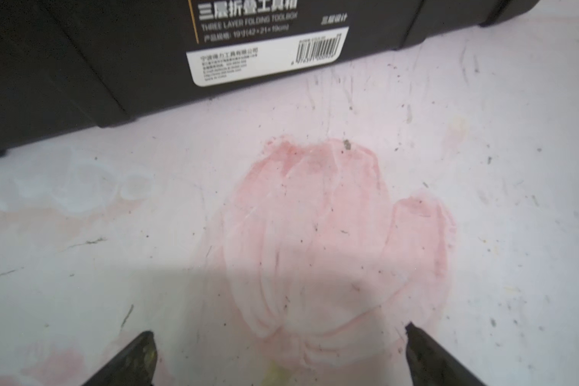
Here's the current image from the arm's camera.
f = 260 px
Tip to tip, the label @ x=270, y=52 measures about 3.2 inches.
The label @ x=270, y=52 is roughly 0.7 inches across.
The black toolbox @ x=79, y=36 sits 3.9 inches from the camera.
